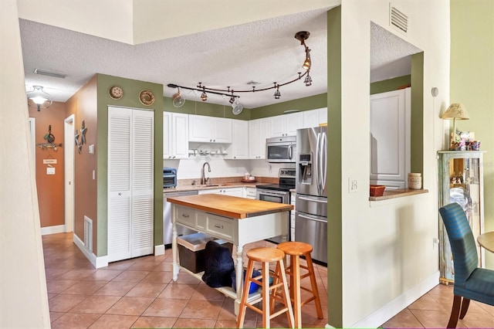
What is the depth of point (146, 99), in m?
4.09
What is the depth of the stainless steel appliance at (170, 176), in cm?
475.4
